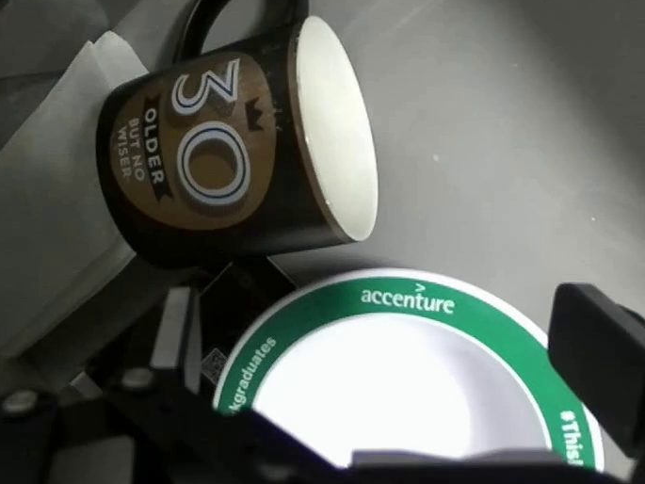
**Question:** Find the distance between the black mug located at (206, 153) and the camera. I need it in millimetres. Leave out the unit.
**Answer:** 230

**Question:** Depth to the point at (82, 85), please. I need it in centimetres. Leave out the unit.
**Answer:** 30.3

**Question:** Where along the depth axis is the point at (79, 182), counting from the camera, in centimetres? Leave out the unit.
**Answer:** 32.3

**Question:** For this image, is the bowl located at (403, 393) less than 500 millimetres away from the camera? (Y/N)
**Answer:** Y

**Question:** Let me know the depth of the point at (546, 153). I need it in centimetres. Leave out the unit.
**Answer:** 28.8

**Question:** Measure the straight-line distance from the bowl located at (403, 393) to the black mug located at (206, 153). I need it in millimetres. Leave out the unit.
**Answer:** 155

